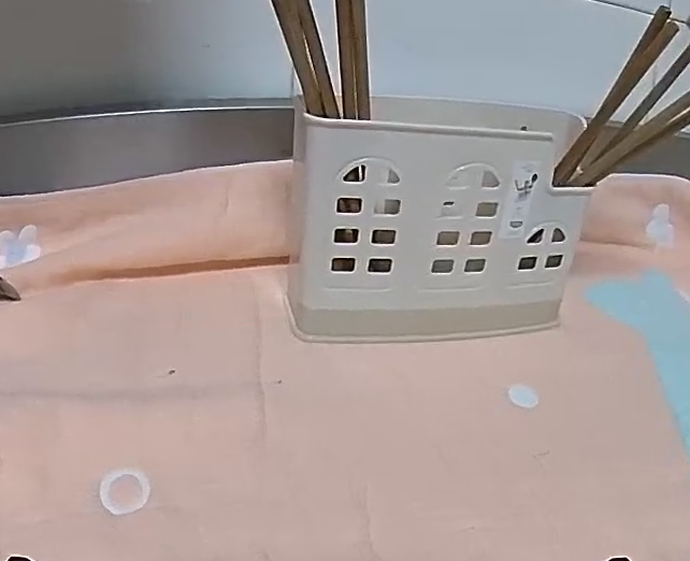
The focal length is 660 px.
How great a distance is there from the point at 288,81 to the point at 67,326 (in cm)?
24.2

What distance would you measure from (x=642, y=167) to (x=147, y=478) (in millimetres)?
494

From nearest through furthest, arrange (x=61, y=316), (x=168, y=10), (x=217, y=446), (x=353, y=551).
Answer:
(x=353, y=551), (x=217, y=446), (x=61, y=316), (x=168, y=10)

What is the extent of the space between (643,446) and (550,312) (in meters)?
0.128

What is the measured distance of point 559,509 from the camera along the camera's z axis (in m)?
0.303

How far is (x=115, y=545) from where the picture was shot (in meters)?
0.260

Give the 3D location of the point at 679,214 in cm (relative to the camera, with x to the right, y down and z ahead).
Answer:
(32.0, -7.2, 57.8)

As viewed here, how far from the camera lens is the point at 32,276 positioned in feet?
1.426

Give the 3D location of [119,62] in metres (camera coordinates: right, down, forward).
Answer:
(-0.162, -0.164, 0.450)

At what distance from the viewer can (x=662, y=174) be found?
0.566 metres

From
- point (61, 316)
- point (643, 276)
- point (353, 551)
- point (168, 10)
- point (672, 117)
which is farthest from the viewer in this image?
point (643, 276)

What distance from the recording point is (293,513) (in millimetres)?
288

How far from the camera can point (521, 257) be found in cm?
41.6

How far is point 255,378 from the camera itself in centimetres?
37.2

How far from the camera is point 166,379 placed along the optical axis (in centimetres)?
36.3

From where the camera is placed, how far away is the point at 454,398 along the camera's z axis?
0.375 meters

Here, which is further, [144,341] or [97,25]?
[97,25]

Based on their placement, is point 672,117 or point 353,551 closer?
point 353,551

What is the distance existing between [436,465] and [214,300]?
0.196m

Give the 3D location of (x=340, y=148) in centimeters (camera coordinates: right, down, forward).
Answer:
(-0.2, -7.2, 35.5)

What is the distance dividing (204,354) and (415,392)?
127 millimetres

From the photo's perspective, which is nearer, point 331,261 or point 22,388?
point 22,388

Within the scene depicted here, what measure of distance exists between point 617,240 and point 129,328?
0.429 m
